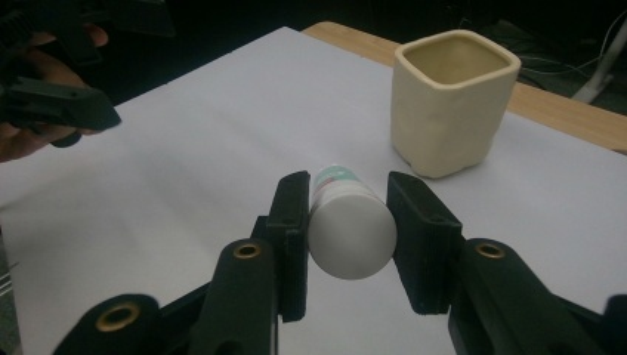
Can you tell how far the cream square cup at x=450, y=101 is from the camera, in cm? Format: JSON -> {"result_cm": 24.4}
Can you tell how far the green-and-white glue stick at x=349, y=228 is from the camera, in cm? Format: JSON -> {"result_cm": 8.3}
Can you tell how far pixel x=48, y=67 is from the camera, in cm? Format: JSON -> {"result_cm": 22.3}
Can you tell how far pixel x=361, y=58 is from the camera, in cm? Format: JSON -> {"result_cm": 50.3}
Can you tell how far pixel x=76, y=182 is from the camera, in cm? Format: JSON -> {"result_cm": 37.5}
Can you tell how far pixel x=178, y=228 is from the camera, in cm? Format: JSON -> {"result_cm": 31.3}
